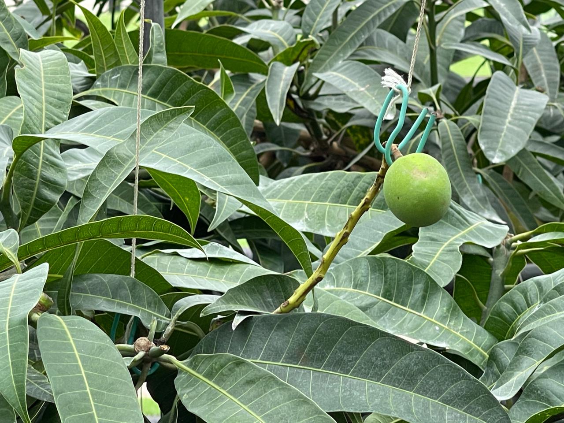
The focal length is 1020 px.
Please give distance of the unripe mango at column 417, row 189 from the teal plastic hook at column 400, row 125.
Best guess: 63 mm.
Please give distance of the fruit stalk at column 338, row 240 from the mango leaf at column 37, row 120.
Best guess: 356 mm.
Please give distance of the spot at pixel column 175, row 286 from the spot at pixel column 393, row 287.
Best guess: 224 mm.
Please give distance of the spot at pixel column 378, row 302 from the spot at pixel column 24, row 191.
Best guess: 371 mm.
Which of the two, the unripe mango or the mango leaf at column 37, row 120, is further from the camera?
The mango leaf is the more distant one.
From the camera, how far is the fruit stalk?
856 mm or so.
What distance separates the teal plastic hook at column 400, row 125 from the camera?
That's 831 mm.
